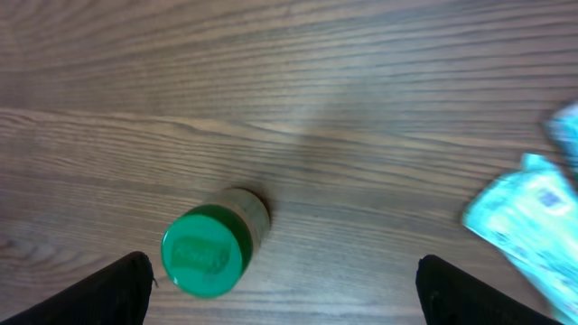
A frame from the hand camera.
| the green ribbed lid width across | 69 mm |
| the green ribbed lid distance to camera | 211 mm |
